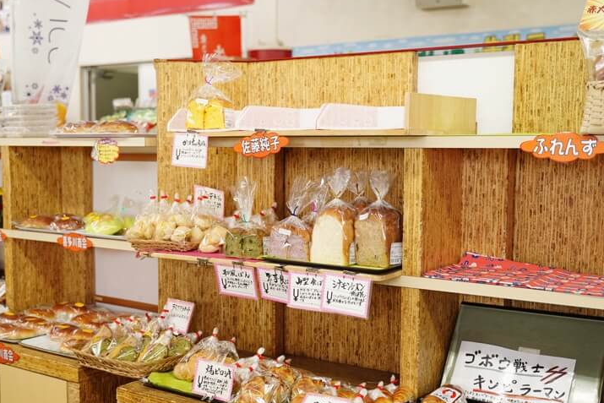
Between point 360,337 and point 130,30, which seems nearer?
point 360,337

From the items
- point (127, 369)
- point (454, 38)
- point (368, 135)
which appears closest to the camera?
point (368, 135)

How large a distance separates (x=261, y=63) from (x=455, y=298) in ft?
3.55

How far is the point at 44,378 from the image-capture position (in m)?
3.12

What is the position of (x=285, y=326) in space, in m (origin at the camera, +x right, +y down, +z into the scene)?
(-0.06, 0.48, 3.02)

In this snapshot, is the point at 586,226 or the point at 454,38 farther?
the point at 454,38

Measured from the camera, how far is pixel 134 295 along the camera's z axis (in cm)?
370

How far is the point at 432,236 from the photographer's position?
245 cm

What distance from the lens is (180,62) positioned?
9.97 feet

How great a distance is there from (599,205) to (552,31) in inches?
96.0

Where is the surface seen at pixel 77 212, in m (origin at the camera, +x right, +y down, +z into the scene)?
(-1.10, 0.05, 3.80)

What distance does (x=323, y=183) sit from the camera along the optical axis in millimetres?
2729

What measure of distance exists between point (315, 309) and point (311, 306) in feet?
0.08

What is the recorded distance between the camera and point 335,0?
17.5 feet

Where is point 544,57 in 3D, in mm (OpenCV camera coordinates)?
(719, -428, 2393)

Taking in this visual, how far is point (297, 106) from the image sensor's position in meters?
2.80

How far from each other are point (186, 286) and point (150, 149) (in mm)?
693

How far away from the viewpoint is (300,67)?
9.16 feet

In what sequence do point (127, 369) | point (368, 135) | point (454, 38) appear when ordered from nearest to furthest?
point (368, 135), point (127, 369), point (454, 38)

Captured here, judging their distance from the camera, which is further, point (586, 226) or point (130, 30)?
point (130, 30)

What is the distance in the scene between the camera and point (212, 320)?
3128 millimetres

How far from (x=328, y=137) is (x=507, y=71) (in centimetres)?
59

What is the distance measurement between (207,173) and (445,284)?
1.13m
